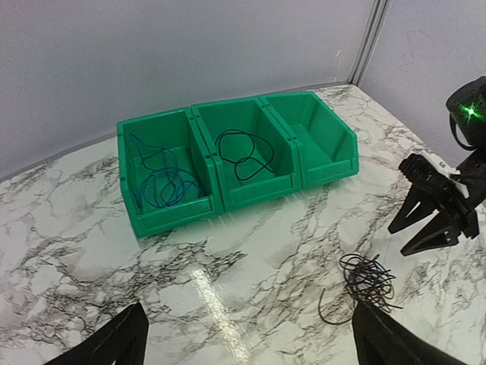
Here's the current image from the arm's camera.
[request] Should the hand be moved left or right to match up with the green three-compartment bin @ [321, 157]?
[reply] Right
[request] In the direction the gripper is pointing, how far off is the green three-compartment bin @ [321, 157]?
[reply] 384mm
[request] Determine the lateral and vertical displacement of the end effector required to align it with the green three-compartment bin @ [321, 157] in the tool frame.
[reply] Right: 136mm, then down: 56mm
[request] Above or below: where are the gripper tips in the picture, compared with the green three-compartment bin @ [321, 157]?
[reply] Below
